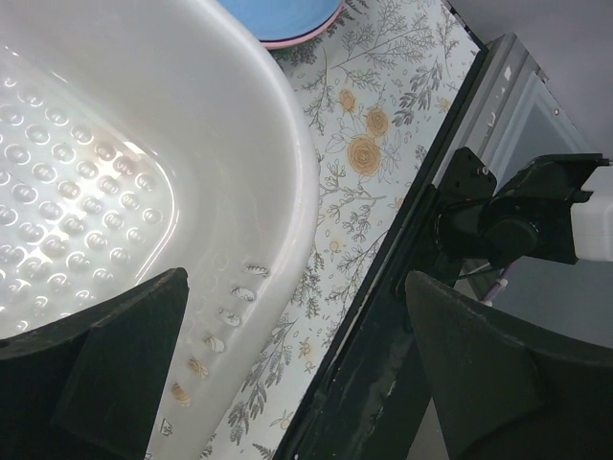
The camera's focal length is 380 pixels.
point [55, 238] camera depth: 9.8 inches
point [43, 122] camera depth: 9.8 inches
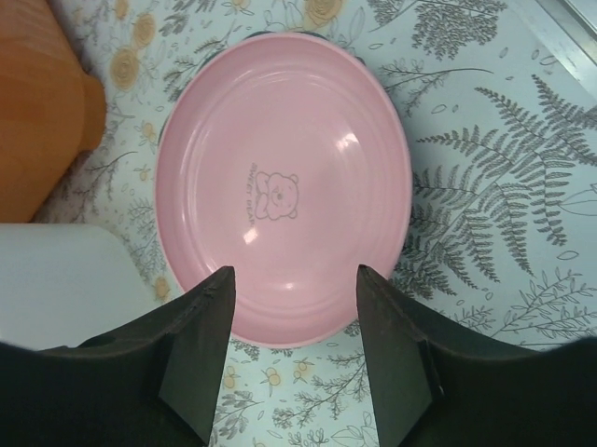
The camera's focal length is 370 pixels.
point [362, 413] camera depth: 10.3 inches
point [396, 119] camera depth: 7.3 inches
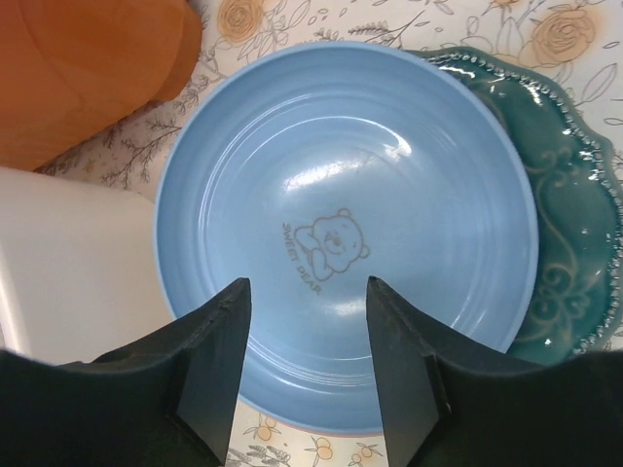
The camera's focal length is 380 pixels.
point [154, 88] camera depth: 10.6 inches
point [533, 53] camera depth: 7.8 inches
